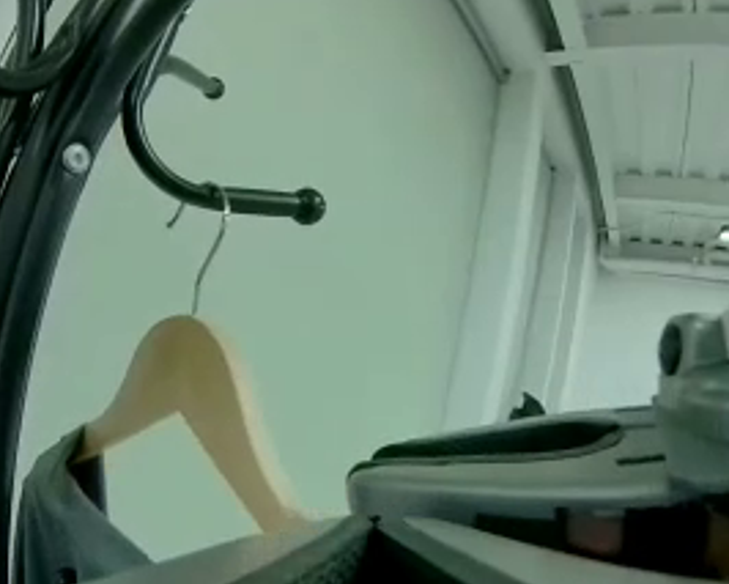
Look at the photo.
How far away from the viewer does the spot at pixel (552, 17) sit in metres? 1.69 m.
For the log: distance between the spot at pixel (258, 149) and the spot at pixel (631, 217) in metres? 4.18 m.
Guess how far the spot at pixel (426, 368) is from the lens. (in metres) 1.50 m.
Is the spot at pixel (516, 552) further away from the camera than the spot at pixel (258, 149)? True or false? False.
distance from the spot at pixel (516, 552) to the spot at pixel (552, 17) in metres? 2.28 m.
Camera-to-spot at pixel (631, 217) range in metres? 3.76 m.
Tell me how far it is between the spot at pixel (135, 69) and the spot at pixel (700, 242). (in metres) 5.20 m.
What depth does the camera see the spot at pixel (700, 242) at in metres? 3.75 m.
